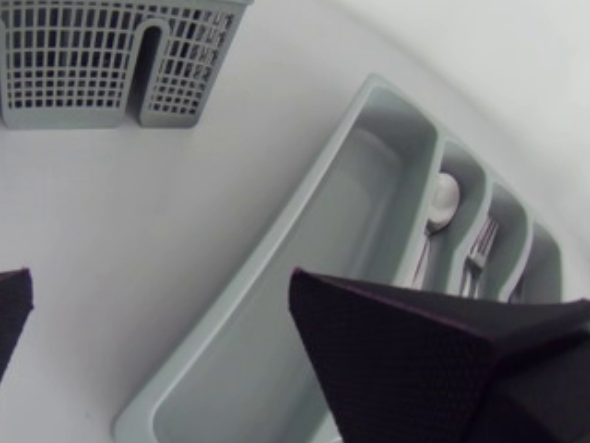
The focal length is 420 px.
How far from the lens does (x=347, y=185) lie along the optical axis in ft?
1.17

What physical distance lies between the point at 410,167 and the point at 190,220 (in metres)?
0.22

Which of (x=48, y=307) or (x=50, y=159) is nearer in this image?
(x=48, y=307)

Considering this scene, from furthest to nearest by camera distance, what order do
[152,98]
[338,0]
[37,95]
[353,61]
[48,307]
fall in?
[338,0]
[353,61]
[152,98]
[37,95]
[48,307]

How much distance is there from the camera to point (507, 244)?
14.94 inches

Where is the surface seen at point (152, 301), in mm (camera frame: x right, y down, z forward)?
(-80, 48, 229)

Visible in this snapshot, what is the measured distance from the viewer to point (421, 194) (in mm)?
313

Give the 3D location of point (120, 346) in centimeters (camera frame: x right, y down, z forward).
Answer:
(-9.0, 7.0, 20.7)

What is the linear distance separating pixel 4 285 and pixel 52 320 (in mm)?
150

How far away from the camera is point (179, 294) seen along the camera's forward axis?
23.9 cm

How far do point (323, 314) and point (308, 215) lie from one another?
22.9cm

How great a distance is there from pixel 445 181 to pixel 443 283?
0.341 ft

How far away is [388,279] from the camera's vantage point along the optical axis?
263 mm

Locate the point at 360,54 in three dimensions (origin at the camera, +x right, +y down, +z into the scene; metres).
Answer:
(0.095, -0.211, 0.518)

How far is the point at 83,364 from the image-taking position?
19.1 cm

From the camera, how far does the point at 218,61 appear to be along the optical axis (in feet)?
0.87

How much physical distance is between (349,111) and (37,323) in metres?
0.26

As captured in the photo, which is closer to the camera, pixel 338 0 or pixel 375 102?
pixel 375 102

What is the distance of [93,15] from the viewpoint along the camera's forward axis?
7.55 inches

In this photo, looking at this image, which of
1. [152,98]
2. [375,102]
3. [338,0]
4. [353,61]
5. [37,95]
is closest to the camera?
[37,95]

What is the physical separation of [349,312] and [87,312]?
0.18 metres

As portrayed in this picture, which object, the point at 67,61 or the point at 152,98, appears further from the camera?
the point at 152,98

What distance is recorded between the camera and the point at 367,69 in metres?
0.50
